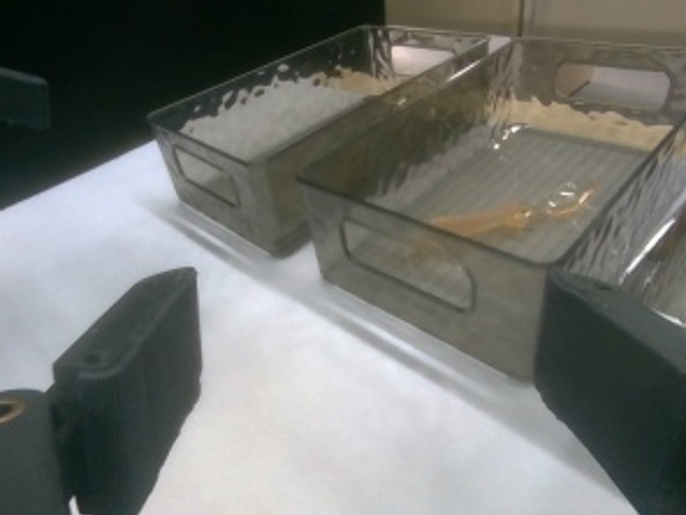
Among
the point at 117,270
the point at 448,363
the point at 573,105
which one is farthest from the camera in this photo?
the point at 573,105

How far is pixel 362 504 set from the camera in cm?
21.3

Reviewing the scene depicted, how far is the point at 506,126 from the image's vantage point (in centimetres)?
46.1

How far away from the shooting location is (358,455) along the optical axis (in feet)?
0.76

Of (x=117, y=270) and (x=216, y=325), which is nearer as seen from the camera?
(x=216, y=325)

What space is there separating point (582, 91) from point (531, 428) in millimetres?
296

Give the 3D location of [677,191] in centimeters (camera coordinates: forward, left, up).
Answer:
(33.4, -21.6, 4.3)

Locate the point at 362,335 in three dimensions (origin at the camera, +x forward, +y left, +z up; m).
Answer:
(0.290, -0.011, -0.045)

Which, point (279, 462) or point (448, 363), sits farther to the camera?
point (448, 363)

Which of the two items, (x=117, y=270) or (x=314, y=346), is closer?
(x=314, y=346)

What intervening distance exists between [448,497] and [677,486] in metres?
0.16

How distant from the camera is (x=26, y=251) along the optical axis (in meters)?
0.41

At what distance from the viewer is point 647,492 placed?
0.233 feet

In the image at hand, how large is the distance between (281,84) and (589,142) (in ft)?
0.91

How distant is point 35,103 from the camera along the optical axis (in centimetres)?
25.7

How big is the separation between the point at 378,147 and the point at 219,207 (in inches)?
5.16

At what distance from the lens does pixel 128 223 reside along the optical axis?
1.396 feet

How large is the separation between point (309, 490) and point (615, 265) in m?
0.20

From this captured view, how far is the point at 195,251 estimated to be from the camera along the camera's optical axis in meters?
0.38

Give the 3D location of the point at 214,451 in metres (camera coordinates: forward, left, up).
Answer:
(0.242, 0.063, -0.095)

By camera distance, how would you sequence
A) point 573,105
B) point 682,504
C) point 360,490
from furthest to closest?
point 573,105
point 360,490
point 682,504

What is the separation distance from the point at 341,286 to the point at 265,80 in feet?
0.81

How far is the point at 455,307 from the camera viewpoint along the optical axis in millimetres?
252
